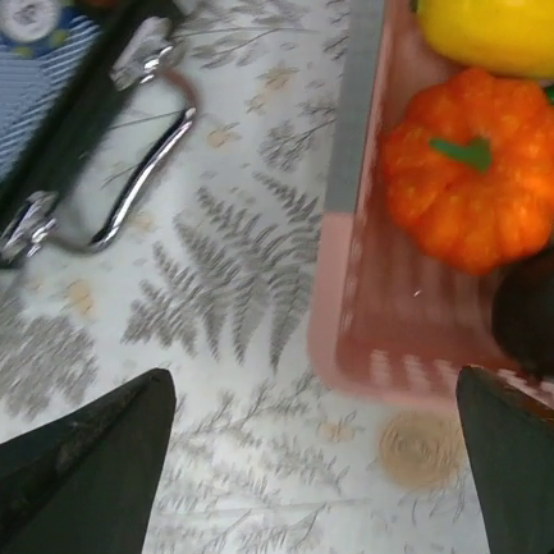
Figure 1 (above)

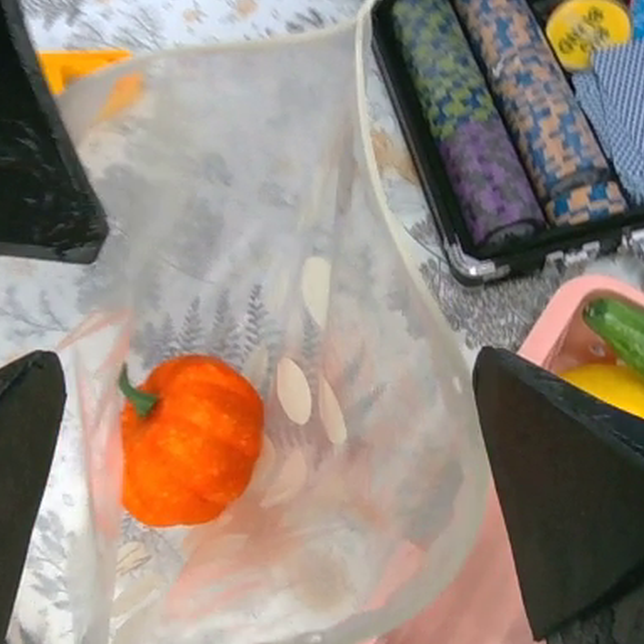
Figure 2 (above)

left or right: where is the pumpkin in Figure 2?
left
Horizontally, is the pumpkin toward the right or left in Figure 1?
right
